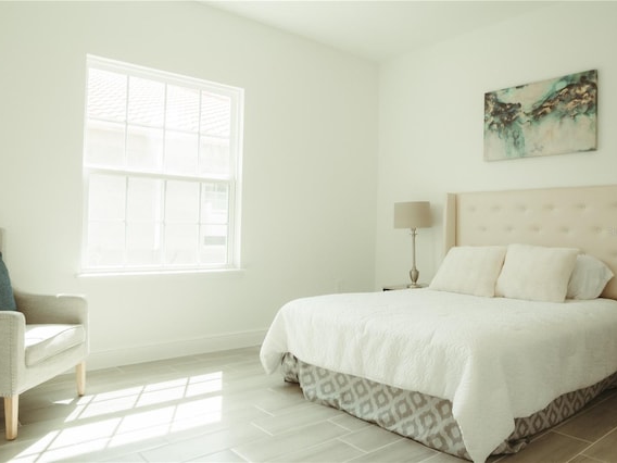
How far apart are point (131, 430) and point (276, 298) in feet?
7.48

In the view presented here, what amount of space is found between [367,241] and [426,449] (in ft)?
10.4

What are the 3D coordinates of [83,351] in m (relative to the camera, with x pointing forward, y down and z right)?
(2.93, 0.72, -1.36)

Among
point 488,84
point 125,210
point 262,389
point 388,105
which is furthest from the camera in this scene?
point 388,105

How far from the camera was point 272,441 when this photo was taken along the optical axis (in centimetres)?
237

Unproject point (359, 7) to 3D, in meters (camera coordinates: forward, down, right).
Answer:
(4.14, -1.89, 0.42)

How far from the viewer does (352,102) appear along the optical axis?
521 cm

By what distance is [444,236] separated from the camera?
456 cm

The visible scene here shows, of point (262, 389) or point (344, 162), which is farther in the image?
point (344, 162)

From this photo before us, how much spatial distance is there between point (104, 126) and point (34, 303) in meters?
1.43

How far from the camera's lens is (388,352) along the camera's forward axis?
2.51 meters

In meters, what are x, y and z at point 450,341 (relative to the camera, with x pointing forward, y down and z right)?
(2.30, 0.51, 0.66)

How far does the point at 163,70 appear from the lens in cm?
385

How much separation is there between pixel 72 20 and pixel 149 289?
201cm

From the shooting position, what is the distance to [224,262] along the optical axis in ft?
14.3

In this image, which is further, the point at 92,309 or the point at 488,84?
the point at 488,84

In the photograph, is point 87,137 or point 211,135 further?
point 211,135

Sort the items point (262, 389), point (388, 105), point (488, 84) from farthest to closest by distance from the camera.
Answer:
point (388, 105) > point (488, 84) > point (262, 389)

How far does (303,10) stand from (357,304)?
2.62 metres

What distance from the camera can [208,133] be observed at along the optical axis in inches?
166

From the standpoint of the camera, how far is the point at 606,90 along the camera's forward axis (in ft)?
12.3

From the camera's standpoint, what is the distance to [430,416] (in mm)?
2366

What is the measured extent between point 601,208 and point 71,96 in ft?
12.8
